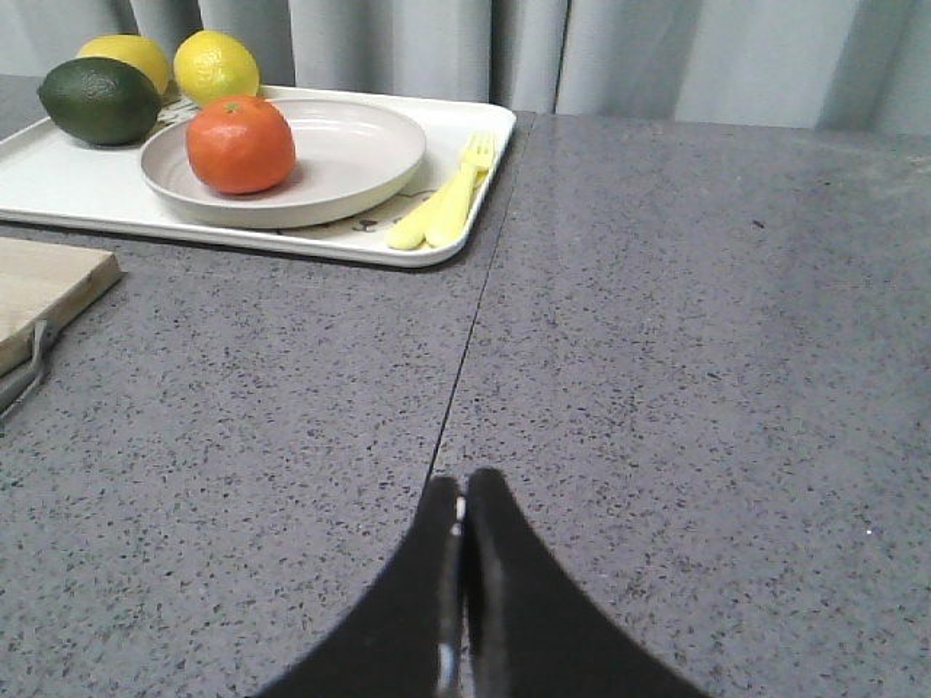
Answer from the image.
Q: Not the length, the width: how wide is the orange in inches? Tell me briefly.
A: Just about 2.7 inches.
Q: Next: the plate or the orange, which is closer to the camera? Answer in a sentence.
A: The orange is nearer the lens.
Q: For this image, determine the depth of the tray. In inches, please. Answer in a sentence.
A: The camera is 20.8 inches from the tray.
